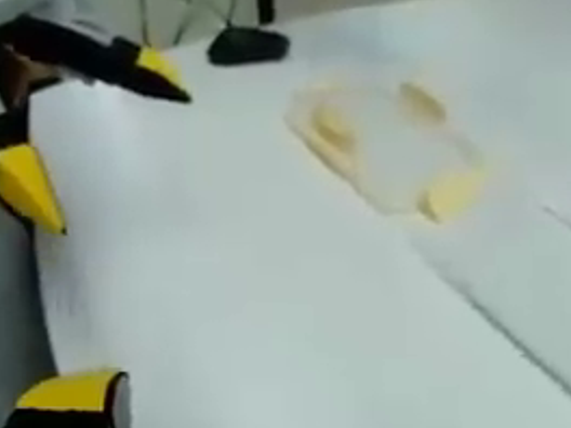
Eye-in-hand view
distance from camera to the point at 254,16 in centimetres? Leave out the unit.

93.8

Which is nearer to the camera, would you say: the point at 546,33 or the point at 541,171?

point at 541,171

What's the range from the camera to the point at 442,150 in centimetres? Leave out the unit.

36.1

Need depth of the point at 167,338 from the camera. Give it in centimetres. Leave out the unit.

24.7

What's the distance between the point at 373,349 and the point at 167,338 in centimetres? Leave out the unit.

11.3

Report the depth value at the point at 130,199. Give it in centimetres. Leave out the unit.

34.2

